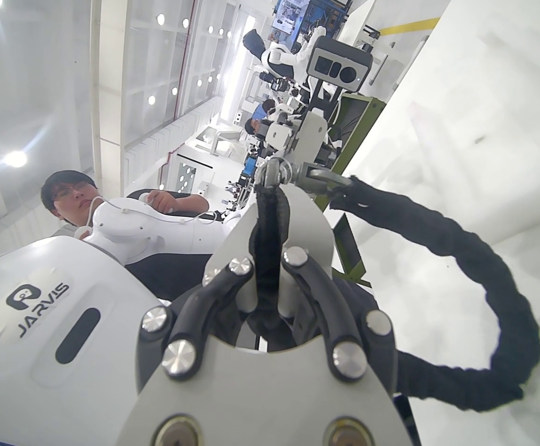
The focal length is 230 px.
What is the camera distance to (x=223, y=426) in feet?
0.160

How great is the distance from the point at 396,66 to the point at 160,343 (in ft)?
9.205

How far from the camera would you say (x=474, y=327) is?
222mm

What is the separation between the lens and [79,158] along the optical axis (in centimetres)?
397.5

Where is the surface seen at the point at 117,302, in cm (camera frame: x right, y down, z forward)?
(-22.3, 11.7, 32.7)

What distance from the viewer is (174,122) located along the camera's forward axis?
529.5 cm

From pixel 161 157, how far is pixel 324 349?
6081 millimetres

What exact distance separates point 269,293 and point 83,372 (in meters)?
0.306

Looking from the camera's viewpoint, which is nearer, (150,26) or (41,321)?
(41,321)

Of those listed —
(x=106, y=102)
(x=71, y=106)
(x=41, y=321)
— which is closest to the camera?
(x=41, y=321)

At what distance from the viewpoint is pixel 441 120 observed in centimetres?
32.8

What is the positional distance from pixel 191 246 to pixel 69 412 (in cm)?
34.6

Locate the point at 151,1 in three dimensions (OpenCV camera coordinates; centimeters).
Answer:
(-215.5, -401.6, 354.7)

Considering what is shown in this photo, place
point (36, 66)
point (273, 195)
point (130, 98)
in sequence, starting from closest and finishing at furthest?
point (273, 195) < point (36, 66) < point (130, 98)

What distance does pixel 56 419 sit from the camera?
0.223 m

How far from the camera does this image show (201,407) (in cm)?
5.2

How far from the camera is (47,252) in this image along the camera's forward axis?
1.047 ft

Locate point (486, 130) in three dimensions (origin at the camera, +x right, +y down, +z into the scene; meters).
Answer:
(0.262, -0.111, 0.253)

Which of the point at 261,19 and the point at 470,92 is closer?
the point at 470,92

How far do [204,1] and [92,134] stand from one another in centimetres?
391.2

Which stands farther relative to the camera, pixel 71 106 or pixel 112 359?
pixel 71 106

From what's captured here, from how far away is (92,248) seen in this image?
36.5 centimetres

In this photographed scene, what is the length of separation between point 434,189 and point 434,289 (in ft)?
0.453
